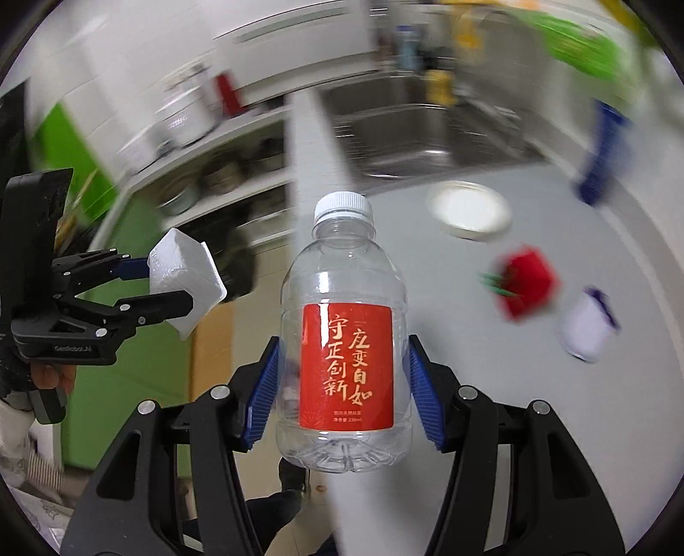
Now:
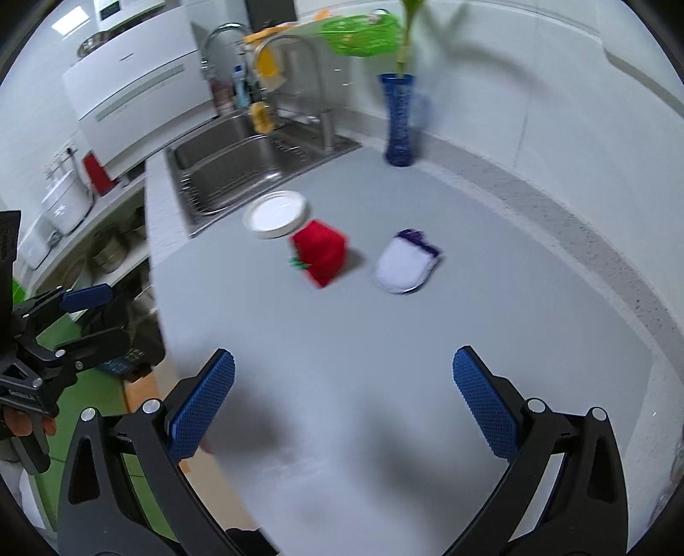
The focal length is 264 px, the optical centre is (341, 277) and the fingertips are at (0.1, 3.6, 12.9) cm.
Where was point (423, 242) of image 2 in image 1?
[608, 310]
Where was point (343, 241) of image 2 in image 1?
[551, 281]
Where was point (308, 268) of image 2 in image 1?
[507, 296]
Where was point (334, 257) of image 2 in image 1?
[539, 295]
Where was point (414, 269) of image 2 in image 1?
[596, 337]
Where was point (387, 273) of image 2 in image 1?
[577, 333]
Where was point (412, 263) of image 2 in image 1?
[595, 330]
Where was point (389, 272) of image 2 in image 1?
[579, 334]
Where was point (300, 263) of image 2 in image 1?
[498, 286]
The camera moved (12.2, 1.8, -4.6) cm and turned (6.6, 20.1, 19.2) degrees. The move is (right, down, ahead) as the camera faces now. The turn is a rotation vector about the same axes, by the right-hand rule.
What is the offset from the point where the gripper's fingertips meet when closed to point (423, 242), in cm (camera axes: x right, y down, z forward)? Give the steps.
In image 1: (608, 310)
Lens distortion: too large to triangulate
Depth by eye ≈ 31.5 cm
Right of the camera ≈ 10.2 cm
Down from the camera ≈ -4.4 cm
From the fingertips = (right, down, depth) − fingertips = (10.2, -4.4, 31.5) − (0.1, 3.6, 12.9) = (10.1, -8.0, 18.6) cm
Between the fingers? no
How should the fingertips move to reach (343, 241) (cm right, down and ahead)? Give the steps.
In image 1: (551, 281)
Lens distortion: too large to triangulate
Depth by eye ≈ 29.9 cm
Right of the camera = (x − centre x) × depth / focal length = (343 − 341) × 29.9 / 264 = 0.2 cm
Down from the camera = (y − centre y) × depth / focal length = (241 − 277) × 29.9 / 264 = -4.1 cm
From the fingertips = (right, down, depth) − fingertips = (0.2, -4.1, 29.9) − (0.1, 3.6, 12.9) = (0.1, -7.7, 17.0) cm
Between the fingers? no
